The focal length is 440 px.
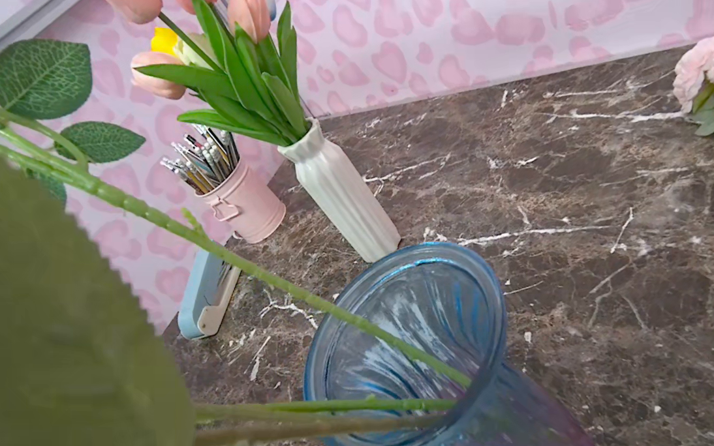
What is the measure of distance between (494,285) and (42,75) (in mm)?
207

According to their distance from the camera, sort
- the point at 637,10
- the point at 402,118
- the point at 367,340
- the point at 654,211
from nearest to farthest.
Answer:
the point at 367,340, the point at 654,211, the point at 637,10, the point at 402,118

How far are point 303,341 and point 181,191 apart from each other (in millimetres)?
463

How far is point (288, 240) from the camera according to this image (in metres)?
0.749

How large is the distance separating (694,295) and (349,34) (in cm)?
70.0

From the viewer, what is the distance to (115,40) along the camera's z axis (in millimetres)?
835

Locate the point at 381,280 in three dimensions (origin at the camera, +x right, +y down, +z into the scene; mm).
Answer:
(14, 28, 223)

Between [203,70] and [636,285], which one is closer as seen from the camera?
[636,285]

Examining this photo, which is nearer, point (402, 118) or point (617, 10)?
point (617, 10)

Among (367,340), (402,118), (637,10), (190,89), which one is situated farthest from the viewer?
(402,118)

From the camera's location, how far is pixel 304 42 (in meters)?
0.921

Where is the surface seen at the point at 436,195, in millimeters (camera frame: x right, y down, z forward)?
(114, -34, 607)

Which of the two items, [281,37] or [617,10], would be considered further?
[617,10]

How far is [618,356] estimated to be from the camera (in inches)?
13.00

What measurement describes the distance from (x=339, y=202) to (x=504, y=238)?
7.67 inches

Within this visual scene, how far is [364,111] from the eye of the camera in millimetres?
912

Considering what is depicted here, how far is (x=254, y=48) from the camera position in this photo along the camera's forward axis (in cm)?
41.2

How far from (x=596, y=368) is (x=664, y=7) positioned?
463 mm

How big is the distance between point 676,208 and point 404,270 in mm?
329

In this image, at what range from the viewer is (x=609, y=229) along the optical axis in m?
0.413

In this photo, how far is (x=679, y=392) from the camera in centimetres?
28.7

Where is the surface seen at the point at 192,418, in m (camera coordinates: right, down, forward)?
(-0.032, 0.037, 0.089)

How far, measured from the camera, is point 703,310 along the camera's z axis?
31.5 centimetres
